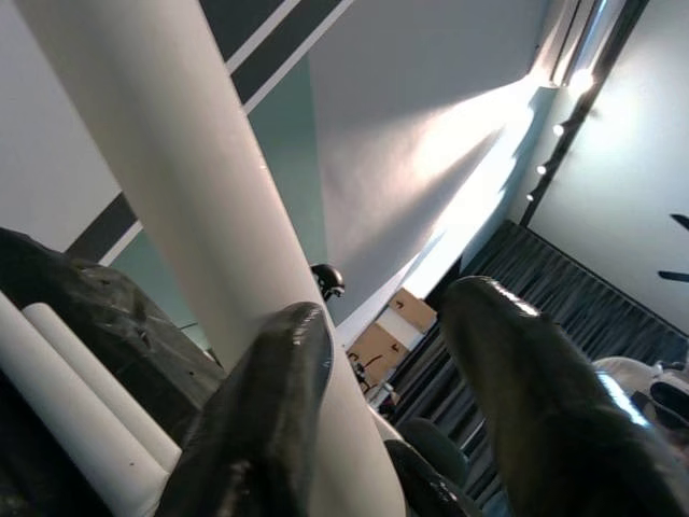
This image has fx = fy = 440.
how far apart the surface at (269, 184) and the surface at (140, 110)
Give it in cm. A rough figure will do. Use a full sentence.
Taking depth into account, the surface at (269, 184) and the surface at (140, 110) are 3 cm apart.
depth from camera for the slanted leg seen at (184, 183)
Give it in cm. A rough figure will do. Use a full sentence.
Seen from the camera, the slanted leg seen at (184, 183) lies at a depth of 9 cm.
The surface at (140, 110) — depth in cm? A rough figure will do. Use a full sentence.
The distance between the lens and the surface at (140, 110) is 9 cm.
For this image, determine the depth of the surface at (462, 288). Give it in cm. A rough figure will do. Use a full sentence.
The distance between the camera and the surface at (462, 288) comes out to 10 cm.
